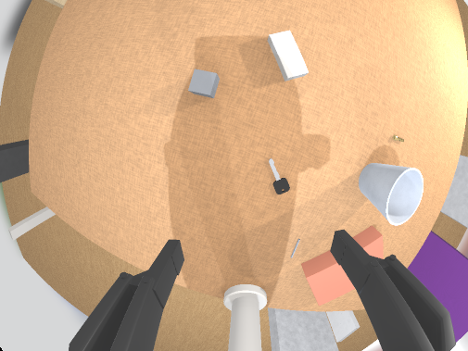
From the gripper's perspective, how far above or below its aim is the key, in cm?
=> Up 0.1 centimetres.
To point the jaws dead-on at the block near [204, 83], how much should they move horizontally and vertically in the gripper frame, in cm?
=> Left 5.8 centimetres / up 13.4 centimetres.
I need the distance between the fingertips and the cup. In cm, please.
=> About 25.9 centimetres.
